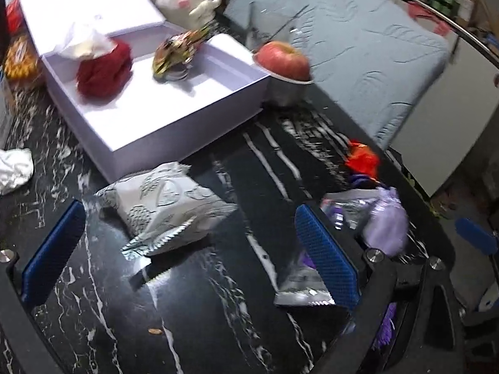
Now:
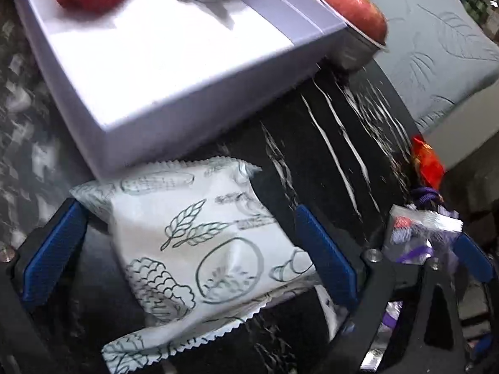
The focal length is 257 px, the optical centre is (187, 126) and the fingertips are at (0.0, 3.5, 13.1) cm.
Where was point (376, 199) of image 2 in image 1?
[309, 190]
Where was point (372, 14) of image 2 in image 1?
[289, 61]
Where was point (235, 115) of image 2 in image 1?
[192, 151]
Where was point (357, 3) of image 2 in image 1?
[276, 56]
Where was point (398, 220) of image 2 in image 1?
[327, 201]
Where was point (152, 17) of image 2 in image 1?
[141, 98]
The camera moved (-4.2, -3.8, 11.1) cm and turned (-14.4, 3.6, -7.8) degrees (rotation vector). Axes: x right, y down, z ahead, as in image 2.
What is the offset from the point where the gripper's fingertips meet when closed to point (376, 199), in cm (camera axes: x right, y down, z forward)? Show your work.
Match in image 1: (309, 190)
Lens distortion: too large to triangulate
Depth by eye ≈ 15.7 cm
Right of the camera ≈ 15.0 cm
Down from the camera ≈ 5.7 cm
From the fingertips = (right, down, depth) − fingertips = (15.0, 5.7, 15.7) − (0.0, 3.5, 13.1) = (15.0, 2.2, 2.6) cm
Between the fingers? no
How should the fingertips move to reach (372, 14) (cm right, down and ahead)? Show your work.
Match in image 1: (289, 61)
Lens distortion: too large to triangulate
Depth by eye ≈ 17.4 cm
Right of the camera ≈ 16.9 cm
Down from the camera ≈ -10.2 cm
From the fingertips = (right, down, depth) − fingertips = (16.9, -10.2, 17.4) − (0.0, 3.5, 13.1) = (16.9, -13.7, 4.3) cm
Between the fingers? no
